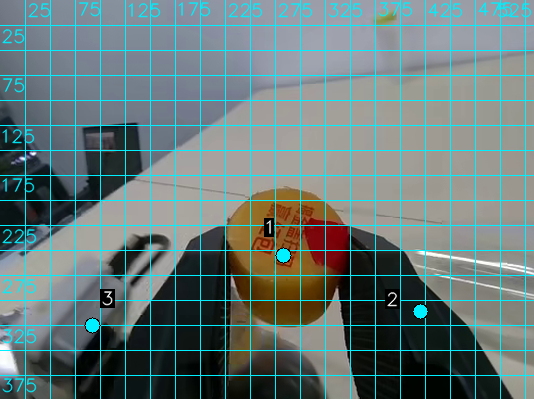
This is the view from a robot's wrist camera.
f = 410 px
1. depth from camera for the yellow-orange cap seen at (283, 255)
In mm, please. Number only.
86
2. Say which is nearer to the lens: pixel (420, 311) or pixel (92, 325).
pixel (420, 311)
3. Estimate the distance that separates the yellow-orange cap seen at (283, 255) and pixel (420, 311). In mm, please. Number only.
30
